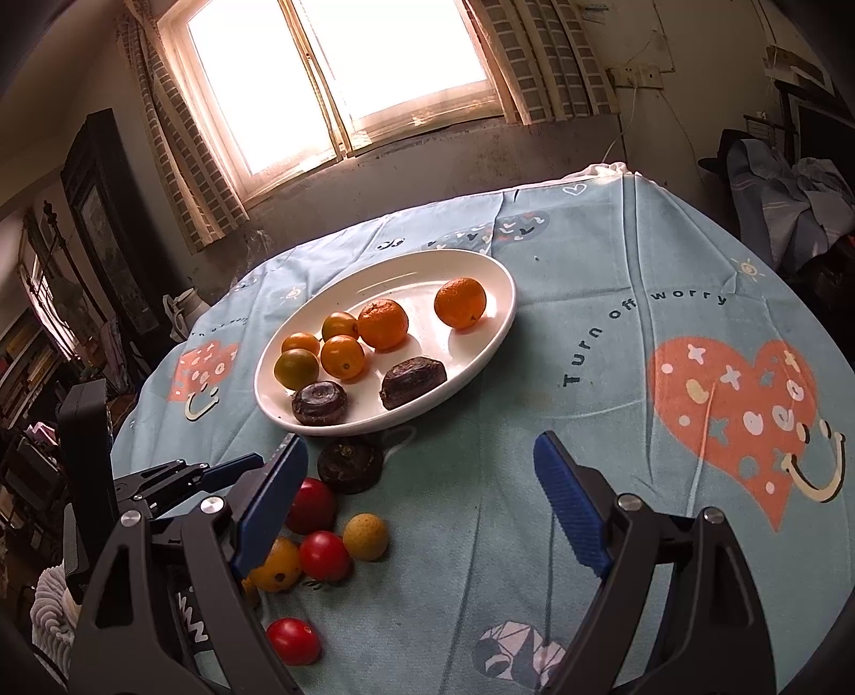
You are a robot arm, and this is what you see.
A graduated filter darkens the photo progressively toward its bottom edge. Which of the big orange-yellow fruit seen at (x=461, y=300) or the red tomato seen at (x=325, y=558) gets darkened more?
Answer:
The red tomato.
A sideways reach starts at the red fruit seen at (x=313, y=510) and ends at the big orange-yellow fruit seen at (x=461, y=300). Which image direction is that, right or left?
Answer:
Right.
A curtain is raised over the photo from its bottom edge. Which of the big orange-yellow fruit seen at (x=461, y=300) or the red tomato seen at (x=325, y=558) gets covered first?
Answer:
The red tomato.
